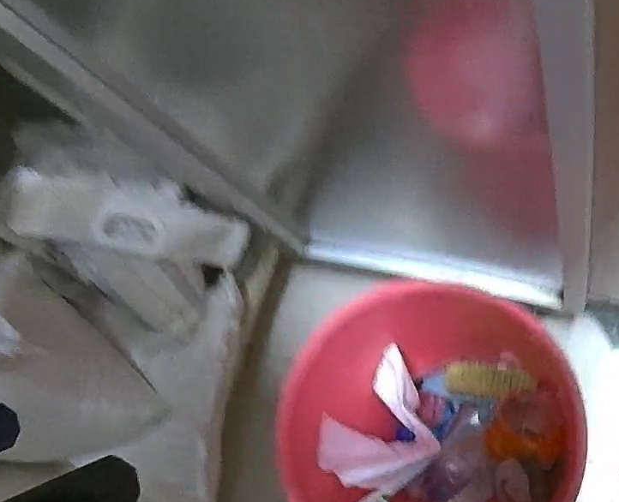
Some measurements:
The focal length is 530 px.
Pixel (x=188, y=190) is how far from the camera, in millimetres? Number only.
449
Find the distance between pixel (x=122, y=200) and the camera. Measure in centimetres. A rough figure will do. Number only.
44
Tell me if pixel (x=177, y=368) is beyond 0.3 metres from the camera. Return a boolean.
True
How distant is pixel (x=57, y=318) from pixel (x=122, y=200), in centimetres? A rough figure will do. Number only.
13
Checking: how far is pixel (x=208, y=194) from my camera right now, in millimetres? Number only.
444
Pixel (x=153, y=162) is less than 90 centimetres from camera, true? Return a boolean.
True
